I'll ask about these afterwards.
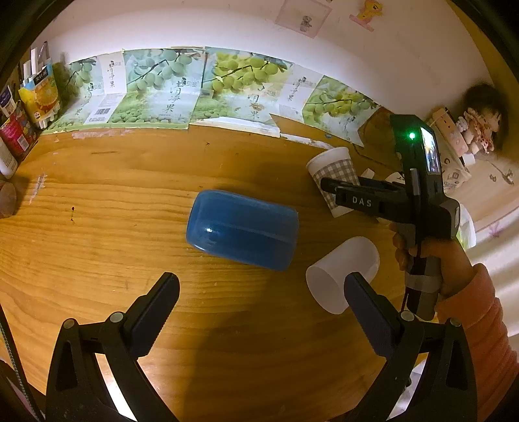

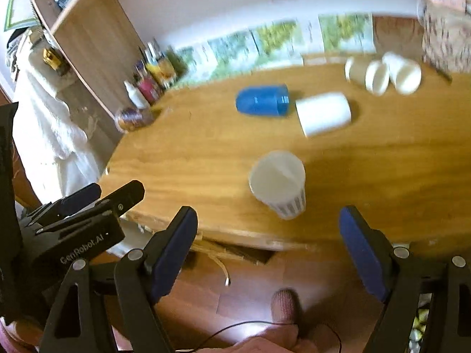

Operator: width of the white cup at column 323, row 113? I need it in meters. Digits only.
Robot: 0.067
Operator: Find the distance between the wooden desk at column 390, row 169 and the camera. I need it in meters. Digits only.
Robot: 0.318
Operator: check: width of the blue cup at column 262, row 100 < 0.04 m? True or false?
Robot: False
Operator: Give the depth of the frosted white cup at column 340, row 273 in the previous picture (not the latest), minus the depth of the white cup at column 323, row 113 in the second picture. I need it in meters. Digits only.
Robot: -0.188
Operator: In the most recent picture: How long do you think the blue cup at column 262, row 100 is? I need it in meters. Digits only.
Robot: 0.115
